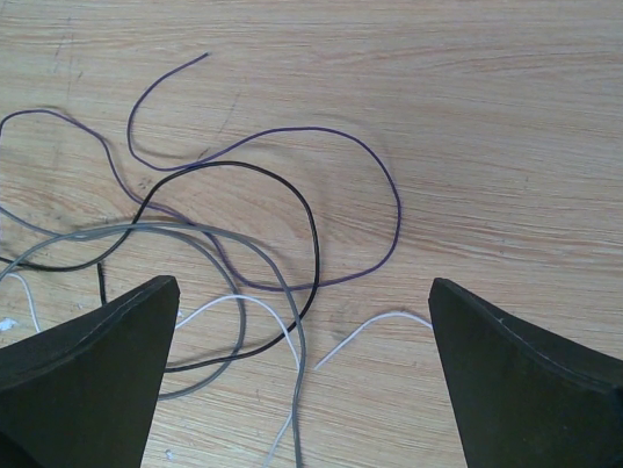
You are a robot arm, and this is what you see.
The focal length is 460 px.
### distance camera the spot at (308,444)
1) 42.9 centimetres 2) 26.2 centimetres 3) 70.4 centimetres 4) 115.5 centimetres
2

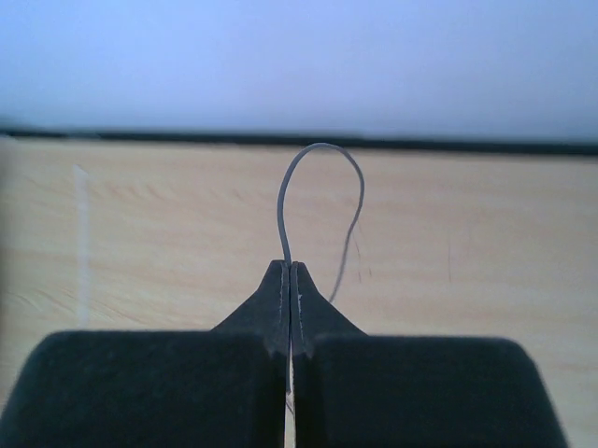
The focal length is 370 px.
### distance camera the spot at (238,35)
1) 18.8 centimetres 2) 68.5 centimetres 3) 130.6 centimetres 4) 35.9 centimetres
4

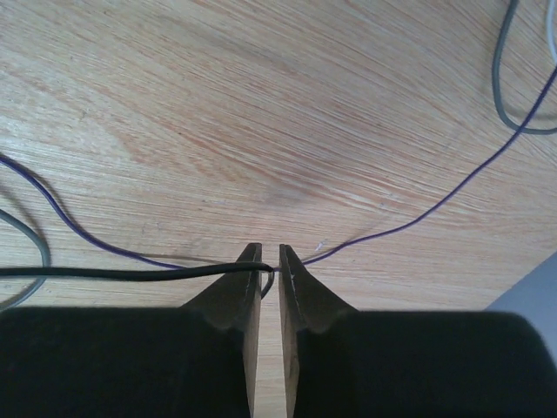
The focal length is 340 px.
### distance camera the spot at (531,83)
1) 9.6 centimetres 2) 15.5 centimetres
2

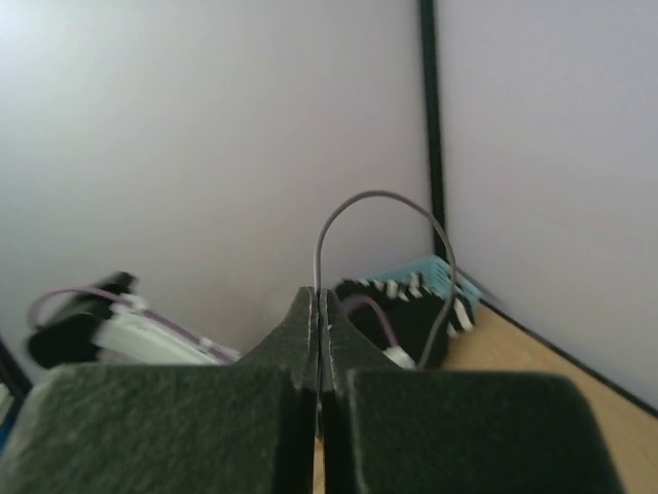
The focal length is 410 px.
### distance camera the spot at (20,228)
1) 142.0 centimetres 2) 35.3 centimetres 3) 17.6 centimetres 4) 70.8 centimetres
4

